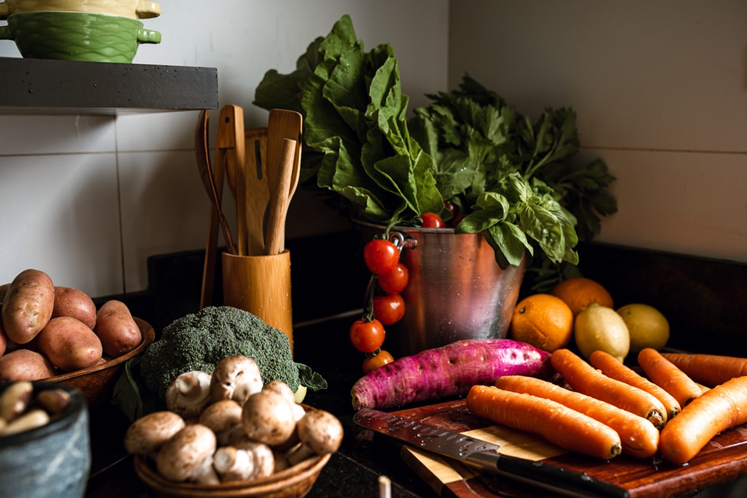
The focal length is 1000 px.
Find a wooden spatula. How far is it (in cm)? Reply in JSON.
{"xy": [234, 165], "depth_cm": 122.7}
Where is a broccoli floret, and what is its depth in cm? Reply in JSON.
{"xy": [215, 347], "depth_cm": 107.4}
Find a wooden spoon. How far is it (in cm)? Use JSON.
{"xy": [279, 199], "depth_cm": 118.2}
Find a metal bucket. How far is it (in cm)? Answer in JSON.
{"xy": [448, 289], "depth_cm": 123.0}
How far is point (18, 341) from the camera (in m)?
1.017
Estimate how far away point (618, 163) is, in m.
1.400
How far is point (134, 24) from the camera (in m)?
1.049
